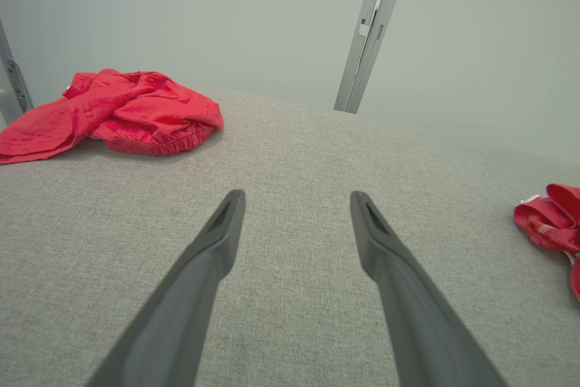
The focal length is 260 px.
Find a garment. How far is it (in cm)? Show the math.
Location: (130, 109)
Edge pixels: (15, 120), (218, 106)
Apparent size = sqrt((218 - 15)^2 + (120 - 106)^2) = 203 px
True size ≈ 22.1 cm
Distance = focal length * true size / apparent size = 260 * 22.1 / 203 = 28.3 cm
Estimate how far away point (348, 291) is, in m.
0.20
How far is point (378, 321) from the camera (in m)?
0.18
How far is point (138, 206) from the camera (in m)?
0.22
